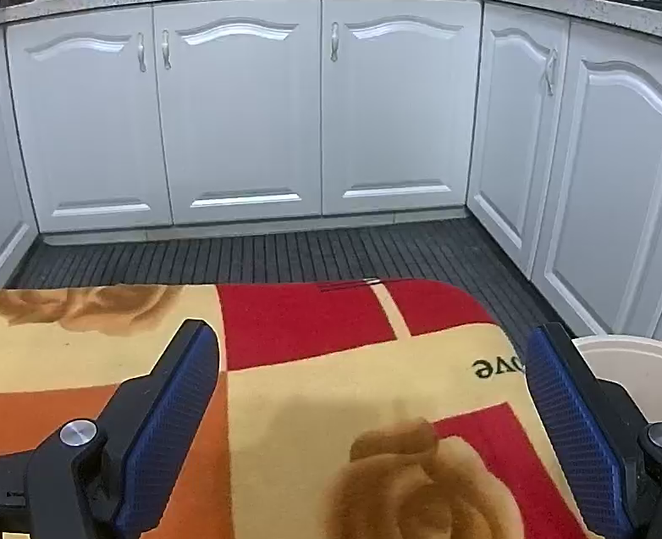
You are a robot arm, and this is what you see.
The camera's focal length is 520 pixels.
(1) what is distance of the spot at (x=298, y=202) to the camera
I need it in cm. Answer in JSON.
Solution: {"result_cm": 156}
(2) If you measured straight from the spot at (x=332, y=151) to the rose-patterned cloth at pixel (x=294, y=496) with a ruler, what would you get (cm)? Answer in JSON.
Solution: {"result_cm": 131}
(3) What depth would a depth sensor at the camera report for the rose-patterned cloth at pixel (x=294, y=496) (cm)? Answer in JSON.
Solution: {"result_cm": 27}
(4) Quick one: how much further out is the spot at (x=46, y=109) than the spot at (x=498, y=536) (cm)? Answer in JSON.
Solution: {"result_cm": 105}
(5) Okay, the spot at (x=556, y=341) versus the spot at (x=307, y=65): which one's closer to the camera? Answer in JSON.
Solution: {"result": "spot at (x=556, y=341)"}
